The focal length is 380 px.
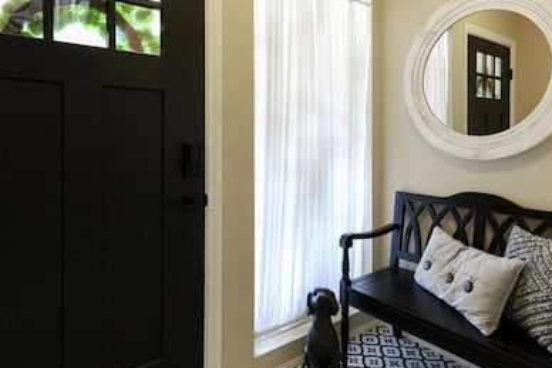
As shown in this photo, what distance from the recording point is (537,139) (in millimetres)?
1681

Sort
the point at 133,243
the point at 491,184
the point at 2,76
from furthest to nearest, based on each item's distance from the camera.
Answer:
the point at 491,184 → the point at 133,243 → the point at 2,76

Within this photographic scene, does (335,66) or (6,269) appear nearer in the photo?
(6,269)

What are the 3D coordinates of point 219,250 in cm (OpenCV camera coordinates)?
(-25, 30, 179)

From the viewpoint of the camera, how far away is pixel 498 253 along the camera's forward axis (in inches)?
73.1

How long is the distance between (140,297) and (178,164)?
559mm

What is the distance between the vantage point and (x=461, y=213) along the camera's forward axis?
202cm

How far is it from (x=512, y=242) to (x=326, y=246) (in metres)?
1.00

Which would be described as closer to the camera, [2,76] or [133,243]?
[2,76]

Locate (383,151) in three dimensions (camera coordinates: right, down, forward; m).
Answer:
(0.72, -0.22, 2.45)

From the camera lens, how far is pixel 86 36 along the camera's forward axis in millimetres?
1374

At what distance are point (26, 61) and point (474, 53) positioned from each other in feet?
6.67

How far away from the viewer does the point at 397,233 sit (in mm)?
2273

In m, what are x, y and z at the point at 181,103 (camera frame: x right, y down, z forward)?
(-0.40, -0.35, 1.61)

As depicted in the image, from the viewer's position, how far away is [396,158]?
238 centimetres

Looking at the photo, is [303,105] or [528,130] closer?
[528,130]

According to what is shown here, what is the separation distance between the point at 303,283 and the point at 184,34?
4.89 feet

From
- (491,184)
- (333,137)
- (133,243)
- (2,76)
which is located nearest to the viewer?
(2,76)

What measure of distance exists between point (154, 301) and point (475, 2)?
6.95 ft

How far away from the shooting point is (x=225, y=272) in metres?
1.84

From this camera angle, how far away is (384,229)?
218 cm

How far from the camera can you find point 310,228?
2221 millimetres

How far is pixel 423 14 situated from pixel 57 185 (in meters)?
2.07
